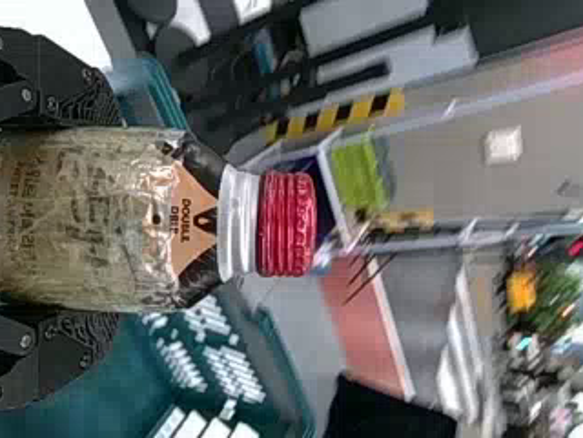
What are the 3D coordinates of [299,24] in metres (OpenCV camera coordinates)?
(0.041, -1.022, 2.070)

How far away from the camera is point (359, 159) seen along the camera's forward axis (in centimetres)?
180.5

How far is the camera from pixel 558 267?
2.75 meters

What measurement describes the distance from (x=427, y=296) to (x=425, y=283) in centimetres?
8.5

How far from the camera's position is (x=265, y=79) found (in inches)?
52.07

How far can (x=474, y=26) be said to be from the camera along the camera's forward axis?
1.05m

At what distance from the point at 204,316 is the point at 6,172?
1.135ft

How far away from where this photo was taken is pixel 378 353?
2583 mm

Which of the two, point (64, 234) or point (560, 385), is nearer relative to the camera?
point (64, 234)

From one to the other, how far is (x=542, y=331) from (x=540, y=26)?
8.056 feet

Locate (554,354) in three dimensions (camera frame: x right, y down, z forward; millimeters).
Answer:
(1823, 944, 2843)

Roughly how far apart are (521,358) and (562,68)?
84.83 inches

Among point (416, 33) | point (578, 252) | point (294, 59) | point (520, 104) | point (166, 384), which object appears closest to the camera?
point (166, 384)

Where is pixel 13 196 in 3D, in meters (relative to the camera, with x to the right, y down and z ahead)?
(-0.094, -0.008, 0.126)

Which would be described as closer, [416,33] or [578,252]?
[416,33]

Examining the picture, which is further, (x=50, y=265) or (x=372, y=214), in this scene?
(x=372, y=214)

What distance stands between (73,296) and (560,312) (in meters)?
3.29

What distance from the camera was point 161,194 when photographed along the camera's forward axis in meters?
0.12

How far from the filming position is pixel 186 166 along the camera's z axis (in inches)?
5.11

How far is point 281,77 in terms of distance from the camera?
129.0cm

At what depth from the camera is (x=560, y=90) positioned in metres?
1.66

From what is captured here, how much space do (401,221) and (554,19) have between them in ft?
4.13

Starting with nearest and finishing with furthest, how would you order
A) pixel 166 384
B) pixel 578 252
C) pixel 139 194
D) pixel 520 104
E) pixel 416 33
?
pixel 139 194
pixel 166 384
pixel 416 33
pixel 520 104
pixel 578 252
